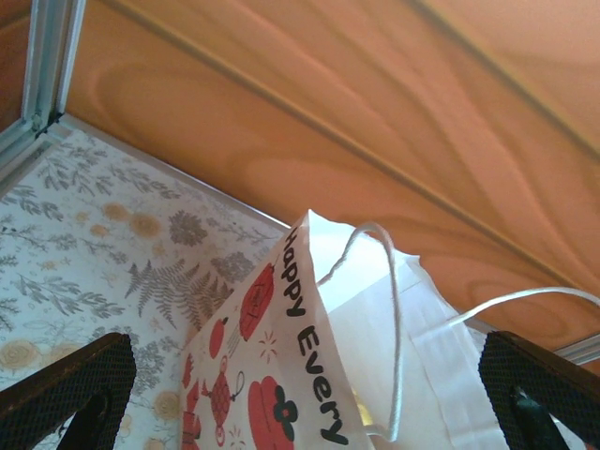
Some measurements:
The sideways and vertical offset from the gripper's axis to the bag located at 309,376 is 0.3cm right and 8.9cm down.
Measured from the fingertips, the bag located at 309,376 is 11.3cm away.
